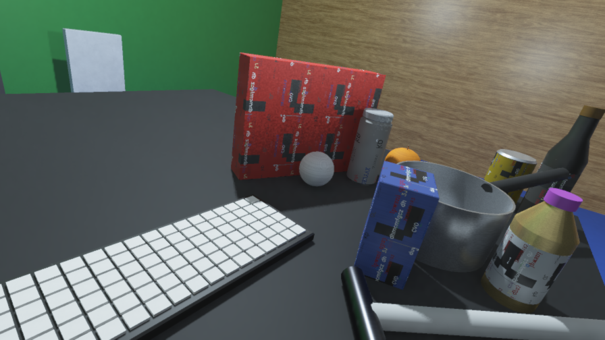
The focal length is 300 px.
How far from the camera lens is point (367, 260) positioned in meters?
0.357

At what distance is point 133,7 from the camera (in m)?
2.284

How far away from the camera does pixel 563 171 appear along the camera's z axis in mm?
511

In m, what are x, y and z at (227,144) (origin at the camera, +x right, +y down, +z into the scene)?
(-0.177, -0.060, 0.701)

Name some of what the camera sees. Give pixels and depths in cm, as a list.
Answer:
- bottle (566, 156): 53.0 cm
- pot (466, 229): 37.6 cm
- box (396, 223): 32.9 cm
- jar (369, 146): 57.8 cm

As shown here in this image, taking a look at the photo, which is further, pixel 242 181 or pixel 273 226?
pixel 242 181

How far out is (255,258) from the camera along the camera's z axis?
0.340m

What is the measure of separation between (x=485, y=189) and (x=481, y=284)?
158 millimetres

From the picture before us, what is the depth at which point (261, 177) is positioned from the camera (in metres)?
0.566

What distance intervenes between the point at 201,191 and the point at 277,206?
0.420 ft

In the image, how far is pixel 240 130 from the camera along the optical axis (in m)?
0.520

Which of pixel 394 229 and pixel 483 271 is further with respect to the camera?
pixel 483 271

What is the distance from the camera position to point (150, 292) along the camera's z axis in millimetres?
274

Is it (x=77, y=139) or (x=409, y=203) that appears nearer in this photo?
(x=409, y=203)

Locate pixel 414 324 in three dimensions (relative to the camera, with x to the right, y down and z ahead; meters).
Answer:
(0.109, 0.151, 0.289)

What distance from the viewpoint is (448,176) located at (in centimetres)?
51.8

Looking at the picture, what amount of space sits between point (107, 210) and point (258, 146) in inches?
9.73

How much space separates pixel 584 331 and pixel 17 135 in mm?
904
